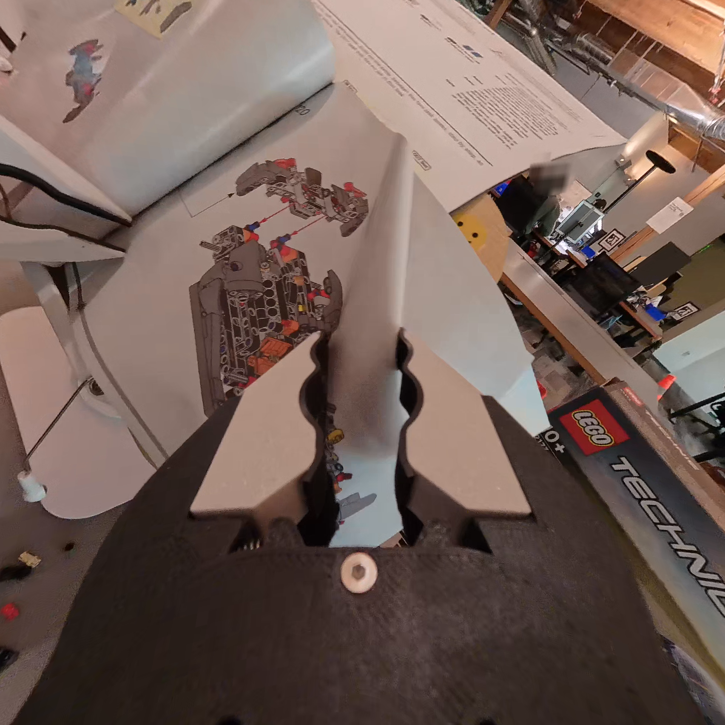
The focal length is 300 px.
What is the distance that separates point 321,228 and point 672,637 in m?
0.398

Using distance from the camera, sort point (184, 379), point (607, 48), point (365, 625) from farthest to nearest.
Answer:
point (607, 48) → point (184, 379) → point (365, 625)

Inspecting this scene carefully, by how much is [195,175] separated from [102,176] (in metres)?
0.043

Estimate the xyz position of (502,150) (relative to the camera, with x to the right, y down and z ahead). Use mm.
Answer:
(86, -129, 185)

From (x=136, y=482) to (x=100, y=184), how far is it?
0.241 metres

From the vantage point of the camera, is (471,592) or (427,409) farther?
(427,409)

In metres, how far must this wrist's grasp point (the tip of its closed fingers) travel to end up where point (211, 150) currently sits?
0.131

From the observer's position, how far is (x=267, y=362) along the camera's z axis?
14.7 cm

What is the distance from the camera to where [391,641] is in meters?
0.042

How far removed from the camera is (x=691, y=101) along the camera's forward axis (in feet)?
14.391

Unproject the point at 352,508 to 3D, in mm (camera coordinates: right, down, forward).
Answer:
(-5, 80, 167)

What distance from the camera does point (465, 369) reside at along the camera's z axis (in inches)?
6.46

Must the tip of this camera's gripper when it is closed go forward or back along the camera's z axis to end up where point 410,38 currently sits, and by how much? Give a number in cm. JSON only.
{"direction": "forward", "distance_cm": 7.2}

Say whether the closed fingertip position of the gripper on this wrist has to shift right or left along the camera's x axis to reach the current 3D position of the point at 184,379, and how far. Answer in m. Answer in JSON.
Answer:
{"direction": "left", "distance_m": 0.084}

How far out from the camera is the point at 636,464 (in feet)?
0.840

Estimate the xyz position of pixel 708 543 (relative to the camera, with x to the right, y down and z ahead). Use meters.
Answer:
(0.256, 0.134, 0.225)

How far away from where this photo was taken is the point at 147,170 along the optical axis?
157 mm

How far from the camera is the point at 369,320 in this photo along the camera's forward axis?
5.62 inches

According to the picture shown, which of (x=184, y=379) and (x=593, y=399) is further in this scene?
(x=593, y=399)

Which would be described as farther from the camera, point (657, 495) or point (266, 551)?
point (657, 495)

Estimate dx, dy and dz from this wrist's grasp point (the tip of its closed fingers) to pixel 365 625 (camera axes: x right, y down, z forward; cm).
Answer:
(0.0, 5.3, -10.9)

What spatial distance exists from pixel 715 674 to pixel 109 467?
0.503 m

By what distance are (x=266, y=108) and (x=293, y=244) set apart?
8.4 centimetres

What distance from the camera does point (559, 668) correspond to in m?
0.040

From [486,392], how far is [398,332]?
0.073 meters

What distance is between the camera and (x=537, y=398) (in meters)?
0.191

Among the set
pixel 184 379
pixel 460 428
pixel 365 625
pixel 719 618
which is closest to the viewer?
pixel 365 625
